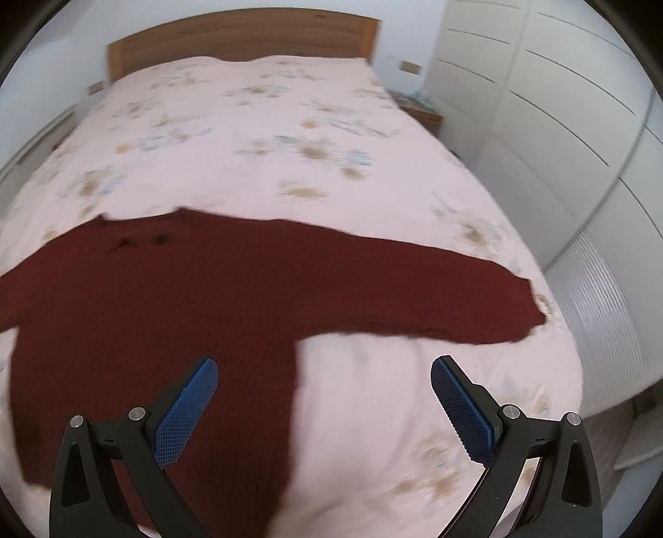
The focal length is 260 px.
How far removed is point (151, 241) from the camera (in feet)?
1.02

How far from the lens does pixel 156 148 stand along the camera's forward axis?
0.48 meters

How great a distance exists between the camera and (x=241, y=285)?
288mm

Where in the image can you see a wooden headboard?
(240, 37)

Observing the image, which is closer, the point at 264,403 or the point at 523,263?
the point at 264,403

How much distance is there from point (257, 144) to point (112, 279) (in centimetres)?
42.0

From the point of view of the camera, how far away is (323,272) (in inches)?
12.55

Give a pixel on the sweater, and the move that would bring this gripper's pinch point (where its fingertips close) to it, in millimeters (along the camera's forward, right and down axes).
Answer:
(174,298), offset (141, -185, -17)

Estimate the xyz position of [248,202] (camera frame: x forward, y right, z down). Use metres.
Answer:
(0.388, -0.127, -0.130)

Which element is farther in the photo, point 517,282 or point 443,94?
point 443,94

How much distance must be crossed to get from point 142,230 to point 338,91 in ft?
3.24

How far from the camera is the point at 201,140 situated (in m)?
0.51

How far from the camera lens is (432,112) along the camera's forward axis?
4.455ft

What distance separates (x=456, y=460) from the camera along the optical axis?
0.698 ft

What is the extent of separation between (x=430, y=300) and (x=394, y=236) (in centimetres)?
12.0

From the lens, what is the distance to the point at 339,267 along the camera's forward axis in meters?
0.33

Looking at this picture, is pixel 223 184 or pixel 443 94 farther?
pixel 443 94

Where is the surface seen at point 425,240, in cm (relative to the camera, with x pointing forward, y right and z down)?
(39.5, 16.1, -6.9)

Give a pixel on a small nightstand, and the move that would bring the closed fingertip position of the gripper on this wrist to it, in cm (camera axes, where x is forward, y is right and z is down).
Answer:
(419, 110), offset (119.4, 60.4, -117.2)

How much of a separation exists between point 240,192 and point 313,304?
24.9 cm
